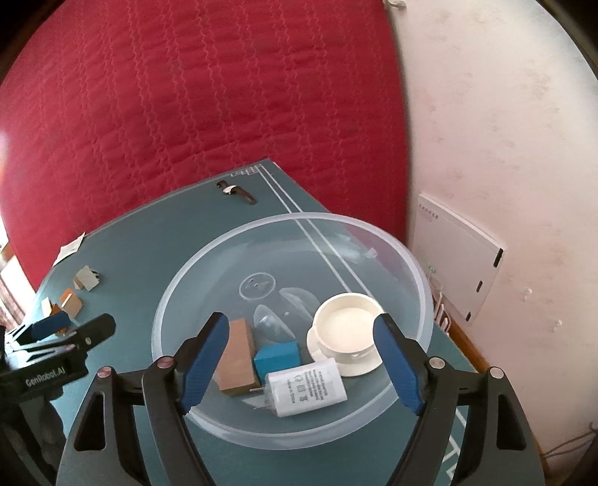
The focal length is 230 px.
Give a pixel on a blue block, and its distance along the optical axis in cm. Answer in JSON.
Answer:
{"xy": [277, 357], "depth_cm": 14.5}

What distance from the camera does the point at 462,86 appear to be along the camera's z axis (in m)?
0.386

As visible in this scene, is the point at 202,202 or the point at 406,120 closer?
the point at 202,202

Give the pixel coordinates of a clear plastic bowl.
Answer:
(291, 217)

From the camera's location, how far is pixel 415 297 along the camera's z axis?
15.4 cm

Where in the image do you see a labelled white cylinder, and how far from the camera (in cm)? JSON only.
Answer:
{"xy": [307, 391], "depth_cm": 11.8}

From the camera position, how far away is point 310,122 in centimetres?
58.6

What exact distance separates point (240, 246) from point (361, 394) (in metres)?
0.191

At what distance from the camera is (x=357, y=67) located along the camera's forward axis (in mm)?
516

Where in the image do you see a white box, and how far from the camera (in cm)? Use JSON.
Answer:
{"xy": [460, 253], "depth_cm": 64.1}

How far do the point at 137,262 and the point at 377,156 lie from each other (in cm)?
74.0

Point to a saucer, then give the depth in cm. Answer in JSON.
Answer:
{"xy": [360, 367], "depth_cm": 14.1}

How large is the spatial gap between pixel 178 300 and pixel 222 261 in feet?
0.216

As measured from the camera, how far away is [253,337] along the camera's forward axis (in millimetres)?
181

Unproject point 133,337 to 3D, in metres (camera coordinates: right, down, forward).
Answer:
(-0.181, 0.091, 0.194)

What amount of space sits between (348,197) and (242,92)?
0.477 meters

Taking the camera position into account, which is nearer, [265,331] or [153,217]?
[265,331]

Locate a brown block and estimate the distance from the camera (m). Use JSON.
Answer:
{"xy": [239, 359], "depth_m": 0.151}

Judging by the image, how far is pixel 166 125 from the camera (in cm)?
47.6

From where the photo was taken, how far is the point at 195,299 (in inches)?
8.26

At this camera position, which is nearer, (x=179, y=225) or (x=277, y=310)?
(x=277, y=310)

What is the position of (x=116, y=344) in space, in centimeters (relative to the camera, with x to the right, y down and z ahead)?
(-20.6, 10.2, 18.6)

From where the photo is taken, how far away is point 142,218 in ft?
1.524
